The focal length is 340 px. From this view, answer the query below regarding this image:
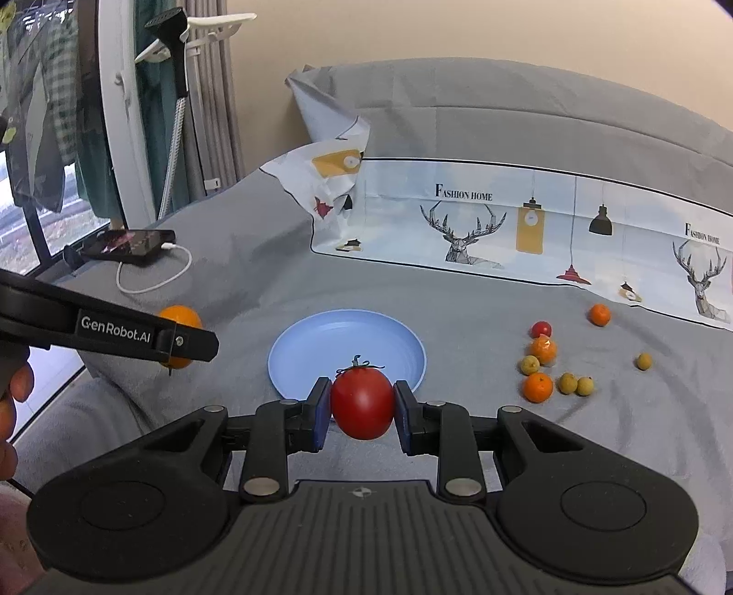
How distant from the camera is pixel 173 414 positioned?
1.201 ft

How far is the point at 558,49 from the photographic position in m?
0.557

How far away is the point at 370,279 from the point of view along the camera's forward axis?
62.7 centimetres

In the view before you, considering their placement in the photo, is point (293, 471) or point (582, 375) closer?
point (293, 471)

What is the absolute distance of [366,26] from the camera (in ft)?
2.339

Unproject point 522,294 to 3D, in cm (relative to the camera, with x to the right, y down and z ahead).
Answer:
(28.2, -2.3, 56.7)

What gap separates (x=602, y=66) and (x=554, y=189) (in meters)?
0.395

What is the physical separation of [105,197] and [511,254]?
2153 mm

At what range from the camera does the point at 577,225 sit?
2.049ft

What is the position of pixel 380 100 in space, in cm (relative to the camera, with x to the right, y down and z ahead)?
(3.7, -47.4, 68.1)

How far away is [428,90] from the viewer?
0.641 meters

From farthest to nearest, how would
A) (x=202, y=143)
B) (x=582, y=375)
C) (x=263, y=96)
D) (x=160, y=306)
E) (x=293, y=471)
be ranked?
(x=263, y=96) > (x=202, y=143) > (x=582, y=375) > (x=160, y=306) > (x=293, y=471)

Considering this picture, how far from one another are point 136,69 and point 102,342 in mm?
1111

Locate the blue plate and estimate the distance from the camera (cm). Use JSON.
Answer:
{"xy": [339, 343], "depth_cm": 47.4}

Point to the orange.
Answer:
(181, 318)

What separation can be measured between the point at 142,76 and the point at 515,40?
1.077 meters

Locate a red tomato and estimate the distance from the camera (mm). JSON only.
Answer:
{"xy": [363, 400], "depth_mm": 126}

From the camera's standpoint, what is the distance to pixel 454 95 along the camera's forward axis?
0.626 m

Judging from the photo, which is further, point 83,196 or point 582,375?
point 83,196

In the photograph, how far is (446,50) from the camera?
2.223ft
